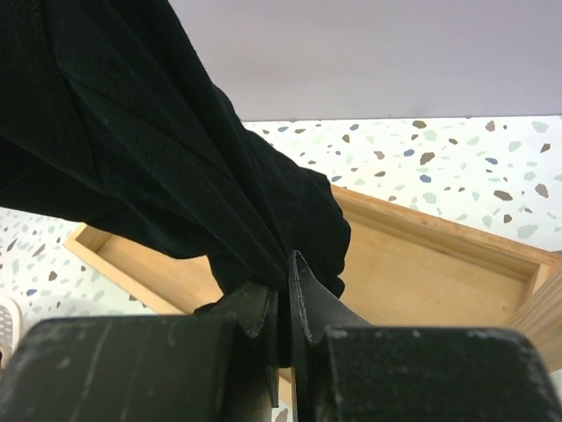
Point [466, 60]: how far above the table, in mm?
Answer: 90 mm.
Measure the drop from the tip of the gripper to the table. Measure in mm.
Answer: 263 mm.
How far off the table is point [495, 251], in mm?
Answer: 46 mm.
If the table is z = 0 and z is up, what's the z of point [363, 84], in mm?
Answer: 62 mm.
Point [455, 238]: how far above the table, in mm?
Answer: 46 mm.
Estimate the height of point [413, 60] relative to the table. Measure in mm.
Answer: 95 mm.
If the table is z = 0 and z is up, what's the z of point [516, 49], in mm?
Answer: 100 mm.
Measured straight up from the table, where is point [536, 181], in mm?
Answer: 0 mm.
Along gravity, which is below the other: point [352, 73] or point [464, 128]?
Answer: Point [464, 128].
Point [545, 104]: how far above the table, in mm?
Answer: 17 mm.
